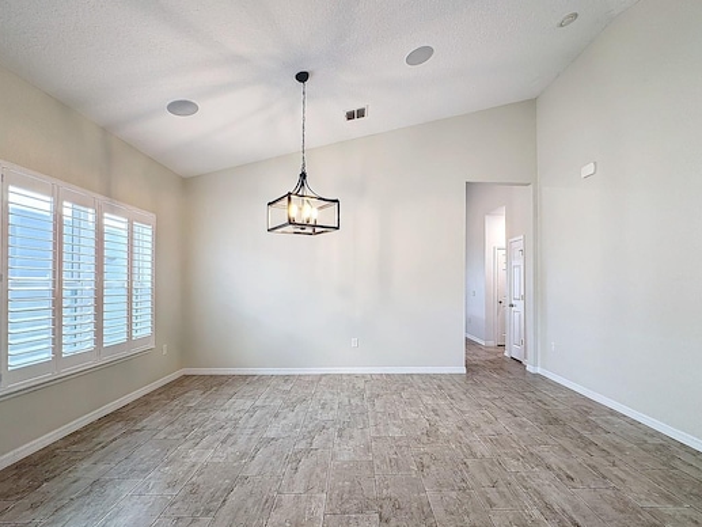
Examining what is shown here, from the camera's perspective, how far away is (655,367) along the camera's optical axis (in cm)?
317

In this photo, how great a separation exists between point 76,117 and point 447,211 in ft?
14.7

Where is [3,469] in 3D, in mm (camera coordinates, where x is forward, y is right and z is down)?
(2603, -2455, 1466)

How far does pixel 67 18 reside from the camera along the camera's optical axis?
8.06 ft

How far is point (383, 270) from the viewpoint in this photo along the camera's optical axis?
17.9ft

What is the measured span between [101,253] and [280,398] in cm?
242

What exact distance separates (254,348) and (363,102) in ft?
12.2

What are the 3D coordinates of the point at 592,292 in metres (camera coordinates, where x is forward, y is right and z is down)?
(4.10, 2.84, 0.35)

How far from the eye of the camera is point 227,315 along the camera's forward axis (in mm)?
5472

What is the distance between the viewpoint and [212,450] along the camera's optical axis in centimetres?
285

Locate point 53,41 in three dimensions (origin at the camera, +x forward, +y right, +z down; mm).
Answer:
(2626, -1998, -1488)

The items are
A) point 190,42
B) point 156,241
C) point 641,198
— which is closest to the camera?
point 190,42

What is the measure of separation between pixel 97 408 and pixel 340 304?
3.07 meters

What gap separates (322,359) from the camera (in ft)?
17.7

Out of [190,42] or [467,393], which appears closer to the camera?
[190,42]

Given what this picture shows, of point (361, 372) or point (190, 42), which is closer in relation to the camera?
point (190, 42)

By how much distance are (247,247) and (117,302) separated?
1906mm

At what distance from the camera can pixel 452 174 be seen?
18.1 feet

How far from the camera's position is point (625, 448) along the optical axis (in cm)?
272

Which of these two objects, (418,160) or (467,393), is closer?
(467,393)

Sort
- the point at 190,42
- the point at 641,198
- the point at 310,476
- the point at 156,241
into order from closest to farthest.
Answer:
the point at 310,476, the point at 190,42, the point at 641,198, the point at 156,241

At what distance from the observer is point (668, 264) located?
10.1 feet

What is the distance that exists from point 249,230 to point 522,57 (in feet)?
13.7
